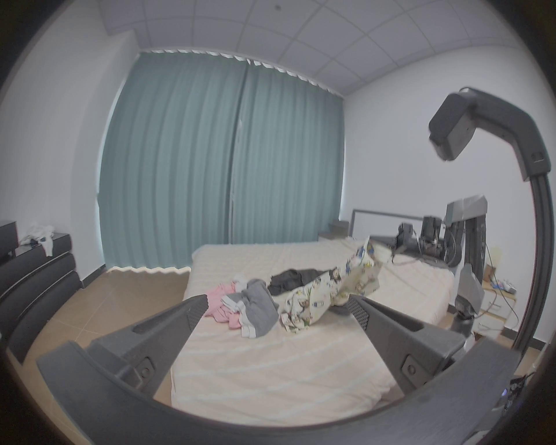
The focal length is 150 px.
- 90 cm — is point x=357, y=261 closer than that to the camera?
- yes
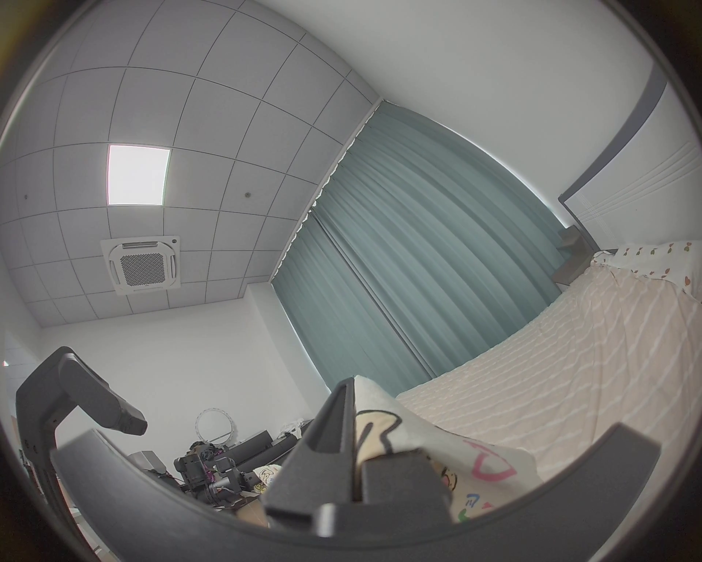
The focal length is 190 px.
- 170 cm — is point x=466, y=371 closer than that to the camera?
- yes
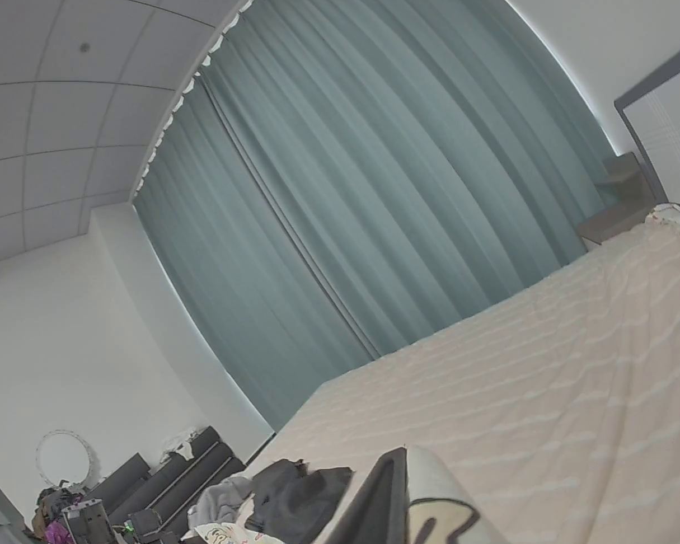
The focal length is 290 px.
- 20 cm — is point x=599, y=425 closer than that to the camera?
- no
